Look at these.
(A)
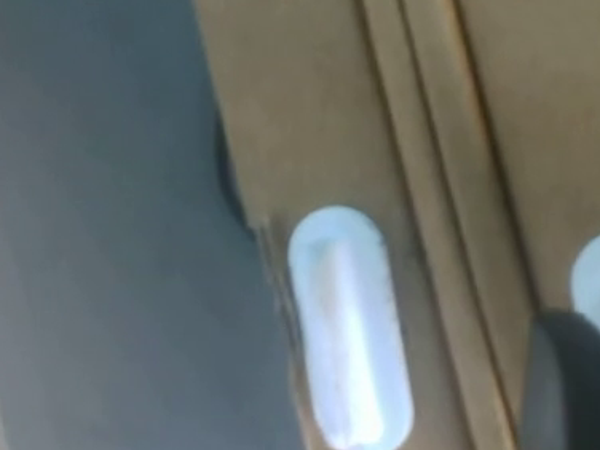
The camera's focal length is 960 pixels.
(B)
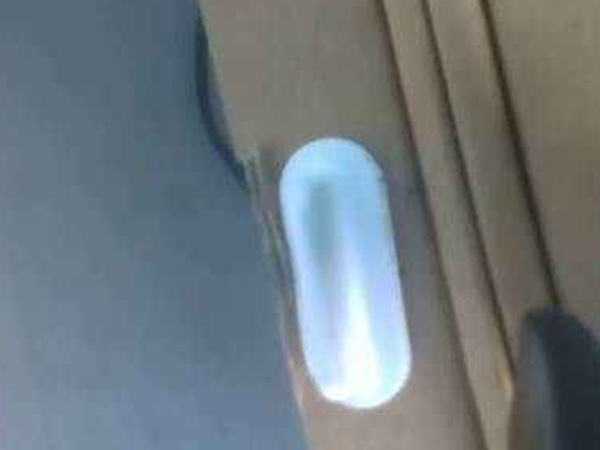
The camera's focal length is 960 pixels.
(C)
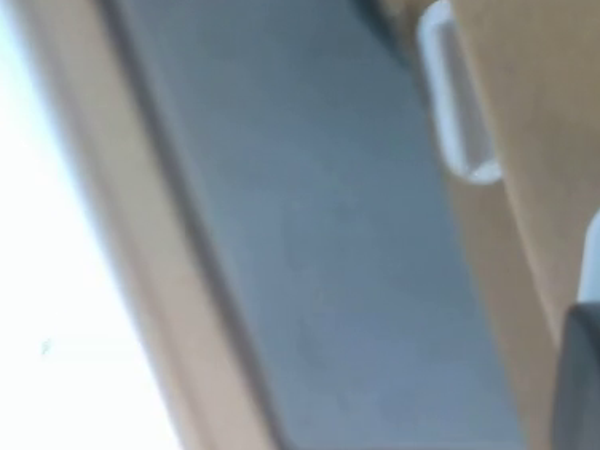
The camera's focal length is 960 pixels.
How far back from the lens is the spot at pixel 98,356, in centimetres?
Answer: 27.7 cm
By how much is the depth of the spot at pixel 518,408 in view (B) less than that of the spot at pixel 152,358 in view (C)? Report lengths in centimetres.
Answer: 17.2 cm
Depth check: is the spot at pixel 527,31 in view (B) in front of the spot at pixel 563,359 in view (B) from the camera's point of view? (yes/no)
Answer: no
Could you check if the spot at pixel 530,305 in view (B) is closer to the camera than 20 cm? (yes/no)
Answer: yes
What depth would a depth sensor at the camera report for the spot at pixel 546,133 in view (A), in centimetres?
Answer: 12.1 cm
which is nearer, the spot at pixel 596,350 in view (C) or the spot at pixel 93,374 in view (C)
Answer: the spot at pixel 596,350 in view (C)
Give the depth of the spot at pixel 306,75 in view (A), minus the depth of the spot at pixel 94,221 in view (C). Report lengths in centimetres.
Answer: -15.3 cm
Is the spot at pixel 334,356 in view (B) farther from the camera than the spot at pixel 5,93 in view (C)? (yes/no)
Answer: no
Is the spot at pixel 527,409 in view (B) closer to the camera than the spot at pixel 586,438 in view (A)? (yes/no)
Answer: no
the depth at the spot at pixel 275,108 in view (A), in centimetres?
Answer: 13.5 cm
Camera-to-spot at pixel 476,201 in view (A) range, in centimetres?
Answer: 12.5 cm
